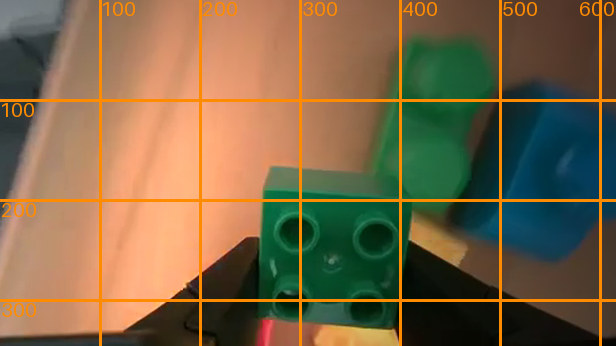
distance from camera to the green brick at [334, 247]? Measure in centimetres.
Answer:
8.4
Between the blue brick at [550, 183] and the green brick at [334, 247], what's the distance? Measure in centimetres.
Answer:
8.7
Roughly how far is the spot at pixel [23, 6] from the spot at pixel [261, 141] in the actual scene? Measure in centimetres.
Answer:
11.8
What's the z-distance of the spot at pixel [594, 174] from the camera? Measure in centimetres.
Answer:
12.2
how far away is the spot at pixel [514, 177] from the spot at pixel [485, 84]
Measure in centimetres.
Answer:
3.2
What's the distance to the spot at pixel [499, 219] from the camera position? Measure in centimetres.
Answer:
14.1
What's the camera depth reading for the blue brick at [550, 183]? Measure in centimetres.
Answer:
13.2
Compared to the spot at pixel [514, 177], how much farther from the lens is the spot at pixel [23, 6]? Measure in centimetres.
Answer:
2.9
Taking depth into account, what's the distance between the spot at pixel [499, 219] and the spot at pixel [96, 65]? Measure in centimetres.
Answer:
16.5
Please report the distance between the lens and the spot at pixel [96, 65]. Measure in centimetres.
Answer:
16.1
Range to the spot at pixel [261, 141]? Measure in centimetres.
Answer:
17.4
